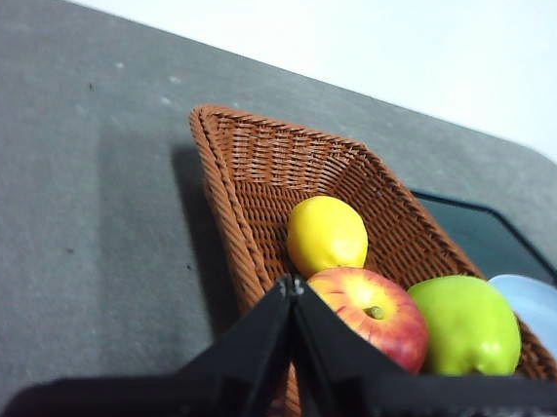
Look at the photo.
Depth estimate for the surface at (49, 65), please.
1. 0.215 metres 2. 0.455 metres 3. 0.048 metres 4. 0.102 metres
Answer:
2.
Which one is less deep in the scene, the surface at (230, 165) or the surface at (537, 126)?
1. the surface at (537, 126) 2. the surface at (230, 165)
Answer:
2.
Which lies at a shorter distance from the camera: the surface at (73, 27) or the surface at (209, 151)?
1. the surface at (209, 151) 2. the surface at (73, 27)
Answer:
1.
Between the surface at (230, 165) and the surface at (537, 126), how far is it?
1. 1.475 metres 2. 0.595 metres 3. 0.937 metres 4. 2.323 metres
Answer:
3.
